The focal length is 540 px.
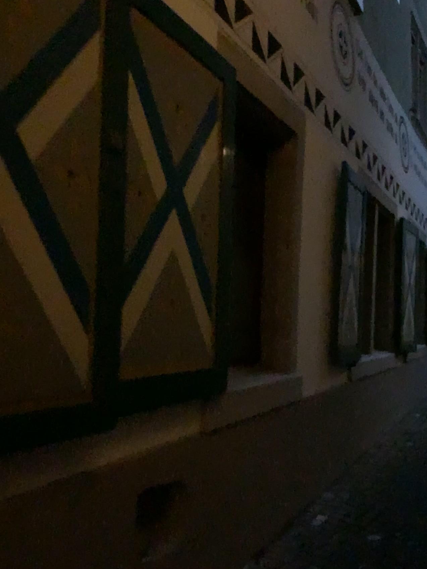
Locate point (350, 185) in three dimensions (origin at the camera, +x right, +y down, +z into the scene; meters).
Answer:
(1.11, -0.81, 4.44)

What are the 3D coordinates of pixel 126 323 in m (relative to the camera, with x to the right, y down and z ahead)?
(-0.30, 0.13, 1.83)

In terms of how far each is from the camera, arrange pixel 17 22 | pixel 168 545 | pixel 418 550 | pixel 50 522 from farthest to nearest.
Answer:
pixel 418 550 > pixel 168 545 > pixel 50 522 > pixel 17 22

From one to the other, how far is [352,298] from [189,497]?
2628mm

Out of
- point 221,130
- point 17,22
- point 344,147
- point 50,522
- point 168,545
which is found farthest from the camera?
point 344,147

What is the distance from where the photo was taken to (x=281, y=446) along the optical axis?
320 centimetres

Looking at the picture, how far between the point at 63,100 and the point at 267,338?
2218 mm

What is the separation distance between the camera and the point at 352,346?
14.9ft

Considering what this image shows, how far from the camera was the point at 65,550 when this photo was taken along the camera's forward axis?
1.63 metres

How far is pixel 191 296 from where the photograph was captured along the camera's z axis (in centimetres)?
223

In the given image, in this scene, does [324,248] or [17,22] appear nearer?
[17,22]

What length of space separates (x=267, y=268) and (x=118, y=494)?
1920 millimetres

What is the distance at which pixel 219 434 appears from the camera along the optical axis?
2.52 meters

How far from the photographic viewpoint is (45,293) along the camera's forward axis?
1.45m

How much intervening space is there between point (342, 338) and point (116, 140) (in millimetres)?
3049

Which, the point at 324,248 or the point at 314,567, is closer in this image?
the point at 314,567

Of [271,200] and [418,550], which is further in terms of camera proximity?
[271,200]

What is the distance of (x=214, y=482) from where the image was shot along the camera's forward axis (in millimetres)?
2480

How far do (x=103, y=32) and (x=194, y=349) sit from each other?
1.23 metres

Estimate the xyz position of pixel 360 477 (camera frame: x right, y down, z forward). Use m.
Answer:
(1.13, 1.48, 4.15)

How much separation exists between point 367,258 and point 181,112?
9.94 feet

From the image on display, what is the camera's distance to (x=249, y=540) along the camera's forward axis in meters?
2.80

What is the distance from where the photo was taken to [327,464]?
3985 millimetres
